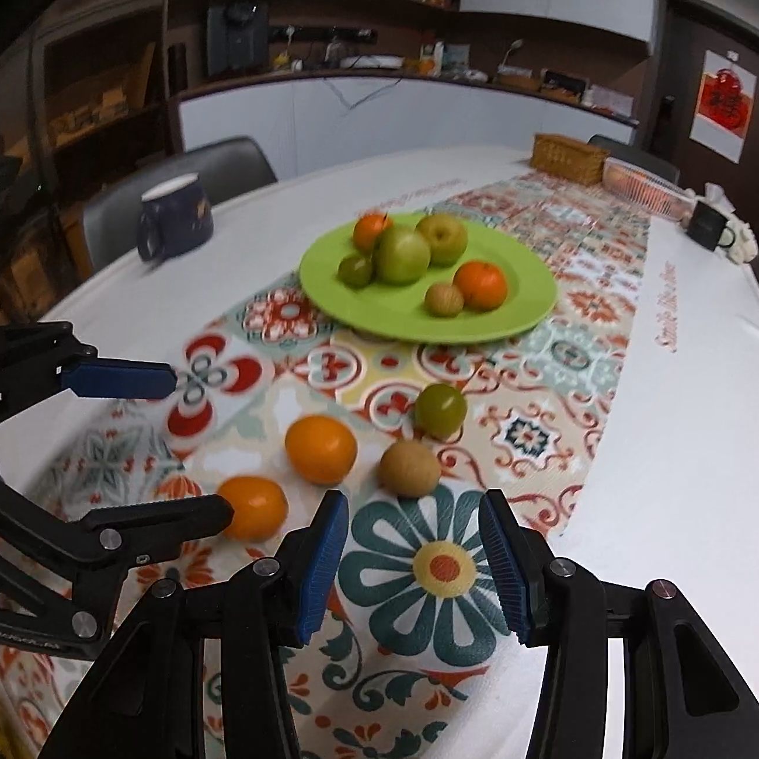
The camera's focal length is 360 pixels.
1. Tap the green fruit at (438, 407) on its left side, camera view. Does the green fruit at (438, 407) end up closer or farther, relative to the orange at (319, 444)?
farther
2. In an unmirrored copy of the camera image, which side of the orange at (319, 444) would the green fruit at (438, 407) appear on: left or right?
right
